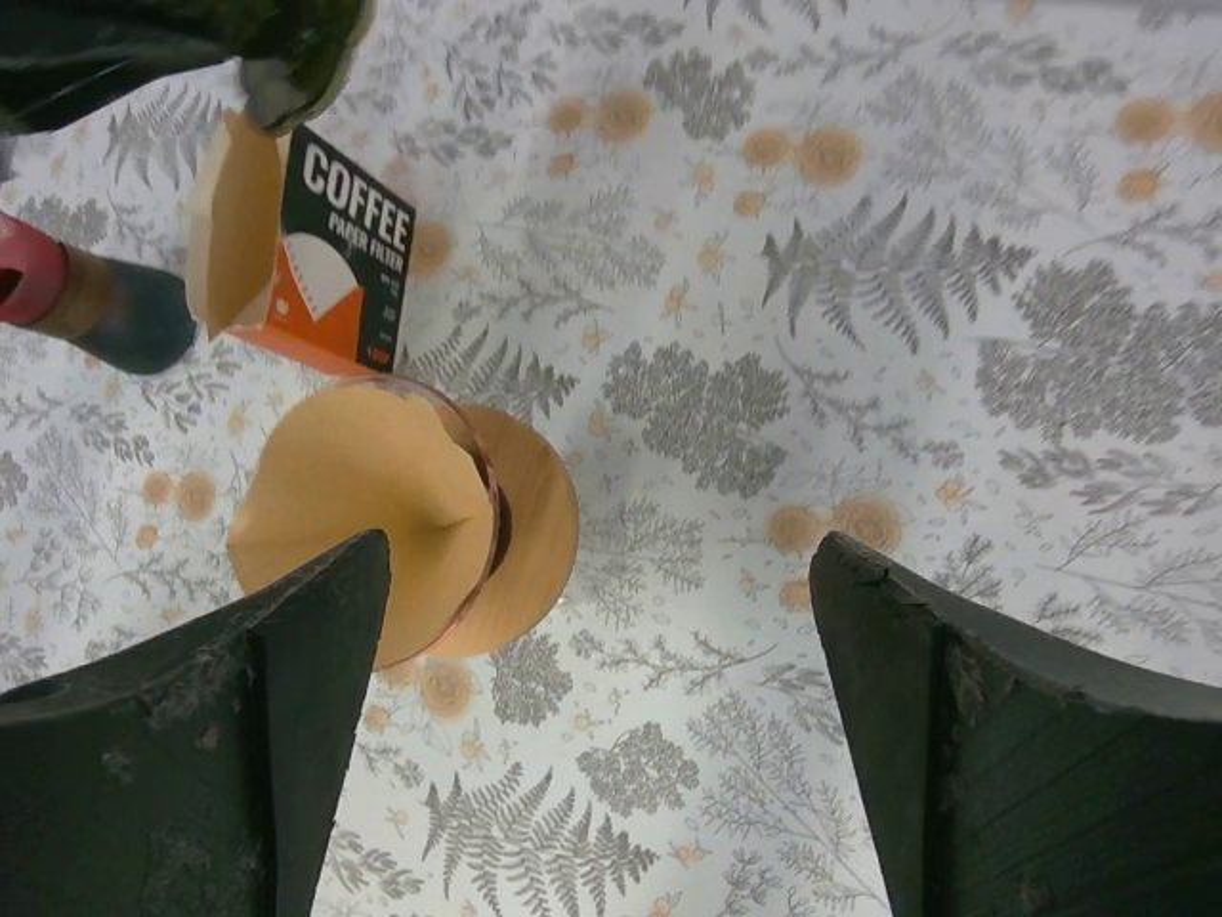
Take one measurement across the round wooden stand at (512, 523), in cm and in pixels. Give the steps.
Physical size ≈ 10.3 cm
Endpoints: (496, 648), (526, 426)
Apparent size = √((526 - 496)² + (648 - 426)²) = 224 px
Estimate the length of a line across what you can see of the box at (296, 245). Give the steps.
Physical size ≈ 14.4 cm
Endpoints: (190, 221), (406, 271)
Apparent size = √((406 - 190)² + (271 - 221)²) = 222 px
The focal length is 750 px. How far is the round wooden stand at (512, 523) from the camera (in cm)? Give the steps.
Depth = focal length · physical size / apparent size = 750 · 10.3 / 224 = 34.5 cm
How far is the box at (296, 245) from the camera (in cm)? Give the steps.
Depth = focal length · physical size / apparent size = 750 · 14.4 / 222 = 48.6 cm
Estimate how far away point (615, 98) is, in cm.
52.8
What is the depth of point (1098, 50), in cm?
44.0
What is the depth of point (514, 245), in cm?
53.5
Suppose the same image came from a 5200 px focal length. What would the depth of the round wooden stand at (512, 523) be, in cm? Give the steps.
Depth = focal length · physical size / apparent size = 5200 · 10.3 / 224 = 239.1 cm
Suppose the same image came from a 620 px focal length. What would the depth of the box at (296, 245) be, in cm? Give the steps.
Depth = focal length · physical size / apparent size = 620 · 14.4 / 222 = 40.2 cm
